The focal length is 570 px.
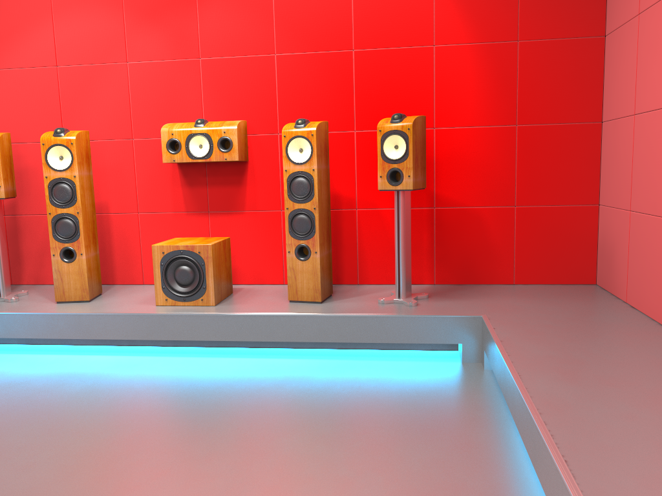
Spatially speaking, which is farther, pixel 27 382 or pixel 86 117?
pixel 86 117

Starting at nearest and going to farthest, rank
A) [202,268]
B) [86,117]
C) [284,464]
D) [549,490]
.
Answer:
[549,490]
[284,464]
[202,268]
[86,117]

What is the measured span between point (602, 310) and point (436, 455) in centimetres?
145

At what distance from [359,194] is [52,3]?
2396mm

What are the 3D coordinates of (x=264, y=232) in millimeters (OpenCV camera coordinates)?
(-443, -106, 3830)

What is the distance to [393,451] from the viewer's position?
2069mm

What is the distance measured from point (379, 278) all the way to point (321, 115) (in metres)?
1.12

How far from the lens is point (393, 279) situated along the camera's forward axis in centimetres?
376

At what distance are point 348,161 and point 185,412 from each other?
6.28 feet

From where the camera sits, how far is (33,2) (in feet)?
12.5

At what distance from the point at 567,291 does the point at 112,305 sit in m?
2.70

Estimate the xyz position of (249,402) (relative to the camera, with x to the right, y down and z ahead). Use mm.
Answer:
(-363, 684, 2543)

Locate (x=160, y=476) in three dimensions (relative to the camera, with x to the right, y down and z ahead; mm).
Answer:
(-576, 773, 1940)

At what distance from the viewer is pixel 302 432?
88.0 inches

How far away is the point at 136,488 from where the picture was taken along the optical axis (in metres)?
1.87

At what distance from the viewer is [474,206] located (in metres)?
3.63

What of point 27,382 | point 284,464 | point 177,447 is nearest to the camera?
point 284,464

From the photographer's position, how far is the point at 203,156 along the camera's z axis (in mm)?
3571

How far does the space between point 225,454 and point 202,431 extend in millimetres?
239

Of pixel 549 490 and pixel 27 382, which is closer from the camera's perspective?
pixel 549 490

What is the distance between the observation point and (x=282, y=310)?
3148 millimetres

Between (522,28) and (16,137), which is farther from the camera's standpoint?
(16,137)

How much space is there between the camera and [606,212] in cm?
341
